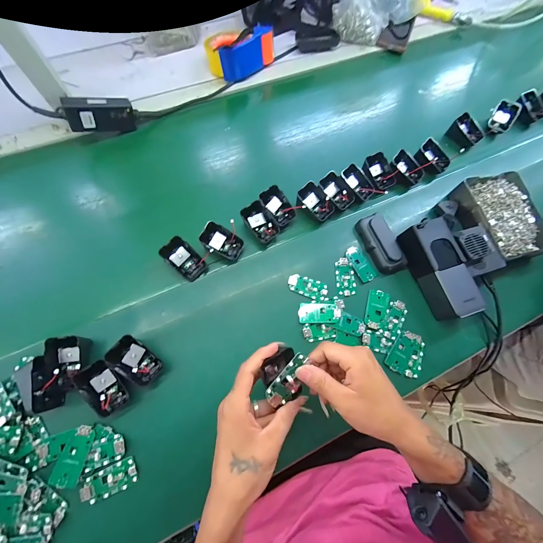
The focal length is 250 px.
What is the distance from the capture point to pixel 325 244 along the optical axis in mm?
441

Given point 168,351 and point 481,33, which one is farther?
point 481,33

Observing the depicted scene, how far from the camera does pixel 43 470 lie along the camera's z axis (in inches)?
12.38

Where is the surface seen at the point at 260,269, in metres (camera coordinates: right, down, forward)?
(-0.019, -0.003, 0.428)

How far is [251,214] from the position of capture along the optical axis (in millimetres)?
436

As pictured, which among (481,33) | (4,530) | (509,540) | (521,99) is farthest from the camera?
(481,33)

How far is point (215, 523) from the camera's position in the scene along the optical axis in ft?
0.723

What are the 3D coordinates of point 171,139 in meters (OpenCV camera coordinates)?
(-0.257, -0.342, 0.650)

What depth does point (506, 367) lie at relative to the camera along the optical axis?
23.20 inches

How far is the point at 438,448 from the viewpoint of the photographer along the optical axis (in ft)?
0.820

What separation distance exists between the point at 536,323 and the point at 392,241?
0.399 metres

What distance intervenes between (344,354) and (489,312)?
31.3cm

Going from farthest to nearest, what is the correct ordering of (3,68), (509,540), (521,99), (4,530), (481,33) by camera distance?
(481,33), (521,99), (3,68), (4,530), (509,540)

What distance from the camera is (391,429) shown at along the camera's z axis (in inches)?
9.86

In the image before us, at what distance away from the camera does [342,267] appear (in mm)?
431

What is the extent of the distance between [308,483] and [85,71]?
983mm

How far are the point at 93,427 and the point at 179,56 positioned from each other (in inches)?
31.19

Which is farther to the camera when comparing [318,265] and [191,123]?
[191,123]

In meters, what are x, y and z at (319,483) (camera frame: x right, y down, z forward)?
(0.074, 0.329, 0.389)

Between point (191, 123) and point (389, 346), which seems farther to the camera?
point (191, 123)

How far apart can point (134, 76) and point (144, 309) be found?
579 mm

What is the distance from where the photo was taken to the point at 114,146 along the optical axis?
58.3 centimetres

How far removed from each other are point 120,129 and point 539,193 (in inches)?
35.64
